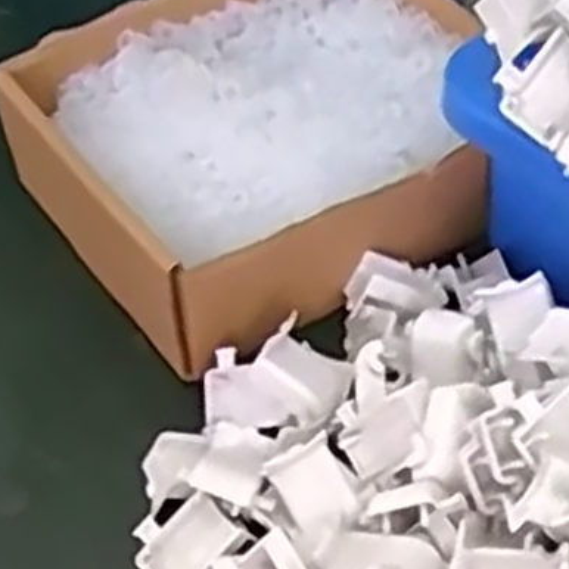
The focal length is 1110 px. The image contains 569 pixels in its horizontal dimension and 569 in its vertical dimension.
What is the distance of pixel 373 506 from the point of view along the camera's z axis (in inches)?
11.94

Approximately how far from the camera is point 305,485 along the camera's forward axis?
1.058 ft

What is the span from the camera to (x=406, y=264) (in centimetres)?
39.4

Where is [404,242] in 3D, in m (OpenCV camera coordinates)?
(0.042, -0.014, 0.393)

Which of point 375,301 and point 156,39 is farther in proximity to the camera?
point 156,39

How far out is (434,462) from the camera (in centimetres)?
30.9

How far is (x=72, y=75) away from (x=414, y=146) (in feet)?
0.435

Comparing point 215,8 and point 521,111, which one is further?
point 215,8

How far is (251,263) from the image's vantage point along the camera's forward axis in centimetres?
35.6

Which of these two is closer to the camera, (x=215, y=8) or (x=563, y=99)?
(x=563, y=99)

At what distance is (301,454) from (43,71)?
0.624ft

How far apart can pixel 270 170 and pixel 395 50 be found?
0.277ft

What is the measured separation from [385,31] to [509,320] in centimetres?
15.9

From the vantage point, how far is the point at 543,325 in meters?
0.323

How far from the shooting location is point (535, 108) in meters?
0.335

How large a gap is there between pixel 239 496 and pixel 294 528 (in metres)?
0.019

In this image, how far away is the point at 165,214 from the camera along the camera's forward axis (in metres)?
0.385

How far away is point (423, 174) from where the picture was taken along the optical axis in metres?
0.381

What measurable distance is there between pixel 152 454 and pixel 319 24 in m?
0.203

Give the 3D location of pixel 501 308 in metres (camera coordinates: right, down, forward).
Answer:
(0.067, 0.008, 0.341)

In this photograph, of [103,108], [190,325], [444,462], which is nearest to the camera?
[444,462]

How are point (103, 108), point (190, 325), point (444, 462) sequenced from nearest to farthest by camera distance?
point (444, 462), point (190, 325), point (103, 108)

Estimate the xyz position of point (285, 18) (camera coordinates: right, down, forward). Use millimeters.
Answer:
(1, -107, 464)
